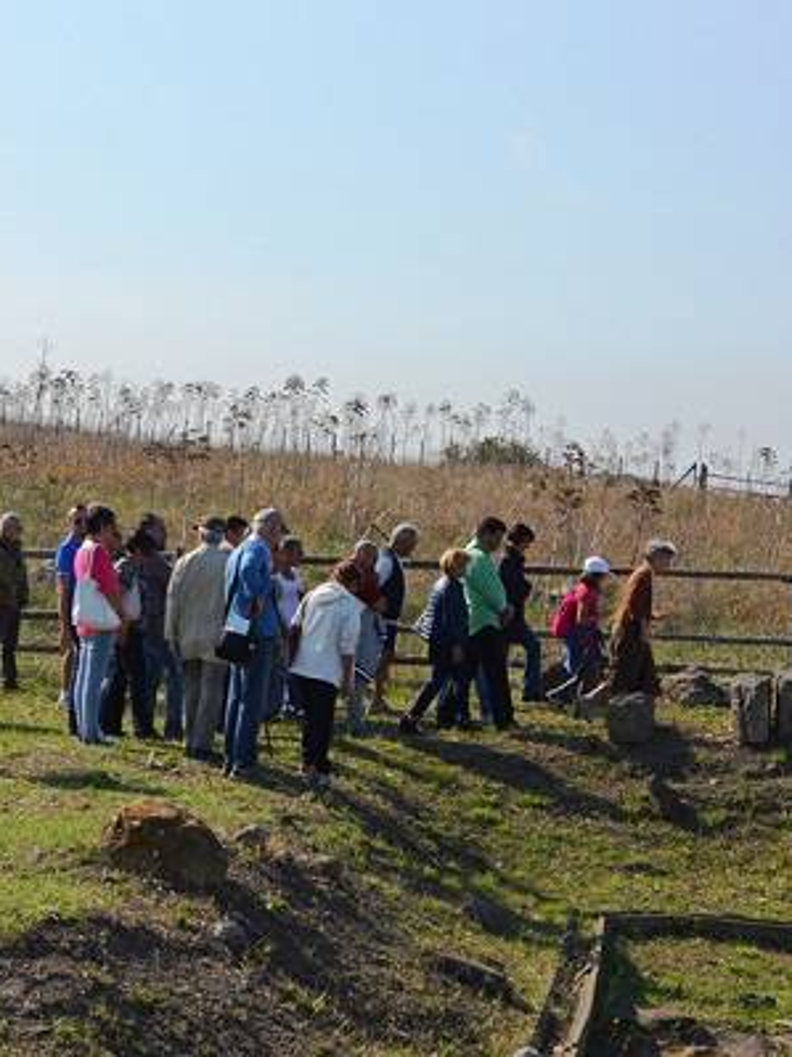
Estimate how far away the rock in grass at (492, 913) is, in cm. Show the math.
Endpoints: (463, 902), (519, 931)
True span ≈ 40.8 cm
Apparent span = √((519 − 463)² + (931 − 902)²) = 63 px
Focal length ≈ 2120 px
Depth = focal length × true span / apparent span = 2120 × 40.8 / 63 = 1373.0 cm
